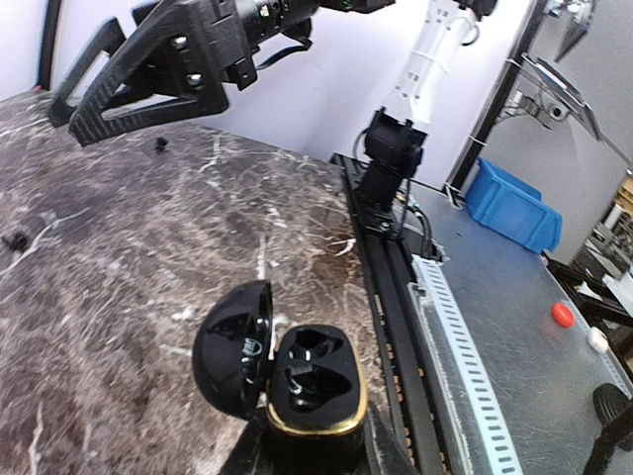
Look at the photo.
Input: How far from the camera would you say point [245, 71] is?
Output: 0.174 m.
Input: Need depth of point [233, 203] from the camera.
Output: 0.413 m.
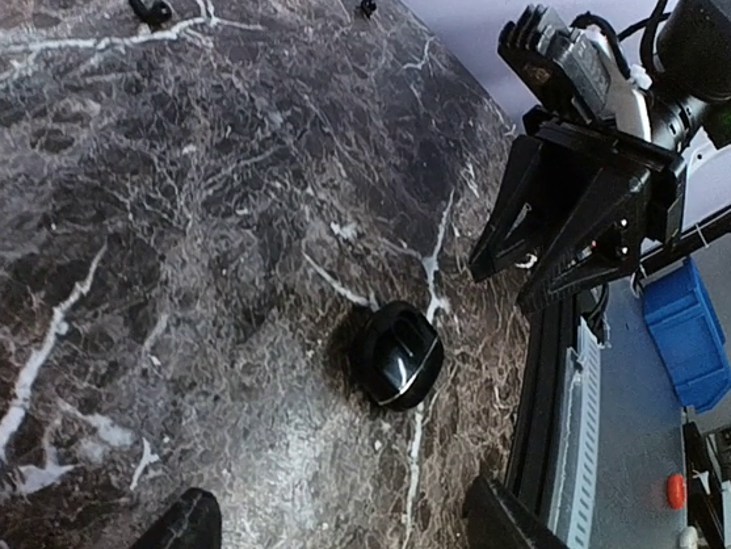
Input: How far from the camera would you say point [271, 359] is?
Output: 0.181 m.
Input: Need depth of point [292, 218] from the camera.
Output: 0.223 m.
